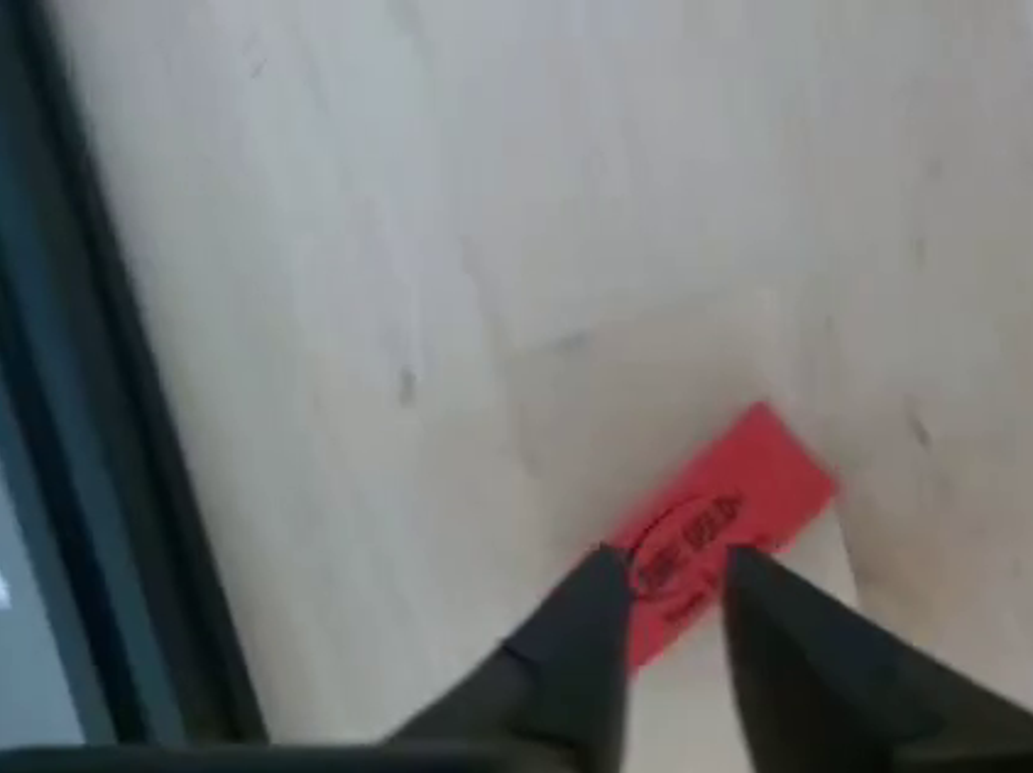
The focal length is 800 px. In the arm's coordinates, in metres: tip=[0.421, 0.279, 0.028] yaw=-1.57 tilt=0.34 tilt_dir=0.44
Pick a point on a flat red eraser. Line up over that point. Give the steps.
Flat red eraser: pixel (711, 529)
Spot straight below the gripper: (685, 564)
Error right in the image ≈ 0.004 m
Error up in the image ≈ 0.005 m
Image right, in the arm's axes = (cos(yaw), sin(yaw)) = (cos(-1.57), sin(-1.57)) = (0.001, -1.000)
Image up, in the arm's axes = (-sin(yaw), cos(yaw)) = (1.000, 0.001)
Move = error right · image right + error up · image up = 0.004 · (0.001, -1.000) + 0.005 · (1.000, 0.001) = (0.005, -0.004) m
Goal = tip + move = (0.421, 0.279) + (0.005, -0.004) = (0.426, 0.275) m
Distance to move = √(0.005² + (-0.004)²) = 0.006 m
Already lined up (within 0.02 m)? 0.006 < 0.02, so yes
